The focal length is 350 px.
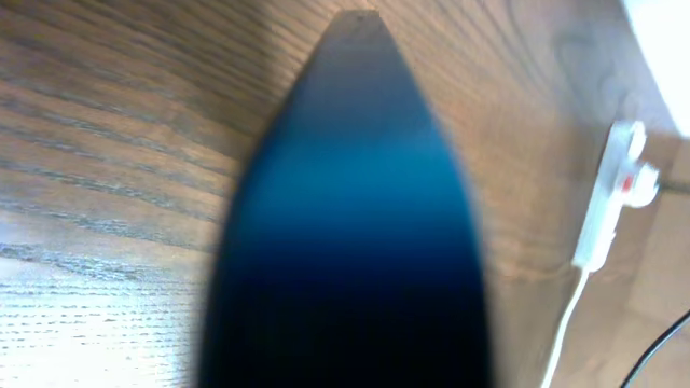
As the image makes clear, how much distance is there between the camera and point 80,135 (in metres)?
0.131

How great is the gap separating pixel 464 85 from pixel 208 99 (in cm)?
18.9

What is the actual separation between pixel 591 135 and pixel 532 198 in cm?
15.5

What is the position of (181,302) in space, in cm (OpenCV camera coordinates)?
(-8.1, 5.2, 16.9)

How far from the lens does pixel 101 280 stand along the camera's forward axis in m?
0.146

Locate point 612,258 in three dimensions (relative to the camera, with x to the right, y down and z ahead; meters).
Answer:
(0.491, 0.118, 0.643)

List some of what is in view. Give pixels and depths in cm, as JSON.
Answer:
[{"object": "power strip", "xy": [606, 199], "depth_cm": 47.1}]

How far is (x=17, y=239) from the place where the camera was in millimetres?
127

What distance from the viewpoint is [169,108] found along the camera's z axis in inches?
5.81

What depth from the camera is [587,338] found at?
2.182 feet

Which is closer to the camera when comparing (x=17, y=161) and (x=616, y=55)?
(x=17, y=161)

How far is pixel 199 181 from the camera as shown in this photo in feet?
0.531

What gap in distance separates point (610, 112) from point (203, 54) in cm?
53.2

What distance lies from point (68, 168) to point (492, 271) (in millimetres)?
354

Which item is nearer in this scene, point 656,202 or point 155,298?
point 155,298

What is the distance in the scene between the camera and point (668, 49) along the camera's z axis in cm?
48.1

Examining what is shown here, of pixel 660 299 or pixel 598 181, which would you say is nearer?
pixel 598 181

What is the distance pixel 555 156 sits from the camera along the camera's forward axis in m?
0.395
